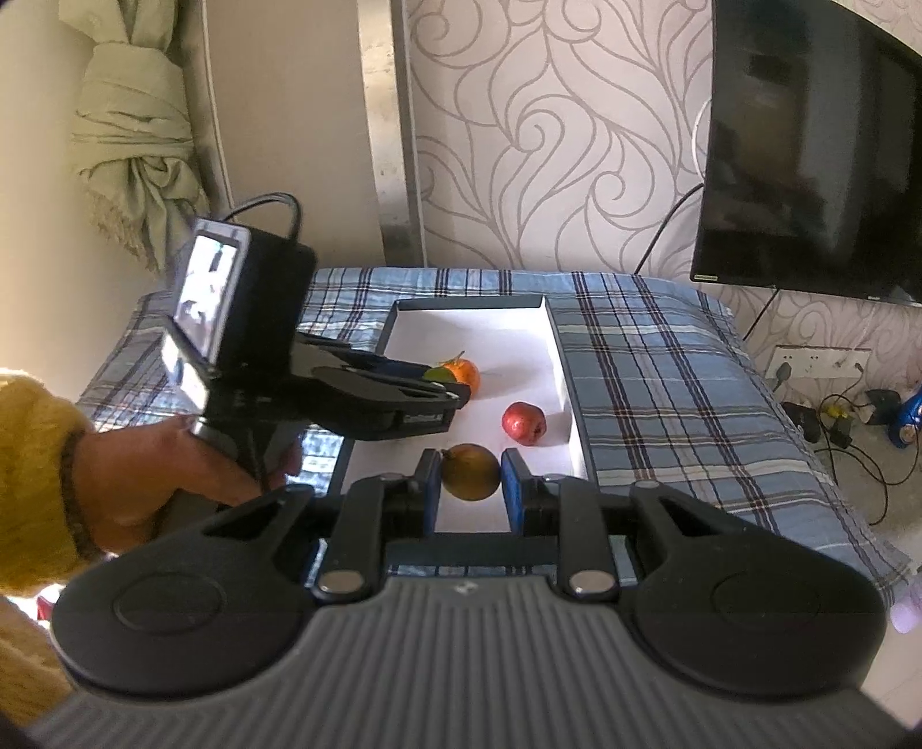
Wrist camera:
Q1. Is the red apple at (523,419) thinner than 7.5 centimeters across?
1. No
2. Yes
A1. 2

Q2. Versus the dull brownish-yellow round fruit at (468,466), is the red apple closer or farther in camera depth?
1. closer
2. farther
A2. 2

